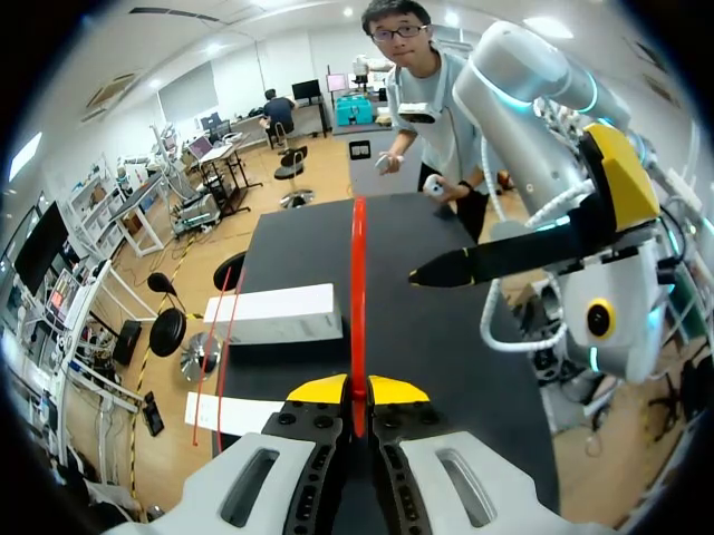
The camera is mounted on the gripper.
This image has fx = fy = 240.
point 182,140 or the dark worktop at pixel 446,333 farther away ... point 182,140
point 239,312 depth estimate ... 0.41m
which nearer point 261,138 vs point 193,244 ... point 193,244
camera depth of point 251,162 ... 3.49m
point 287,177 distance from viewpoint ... 2.01m
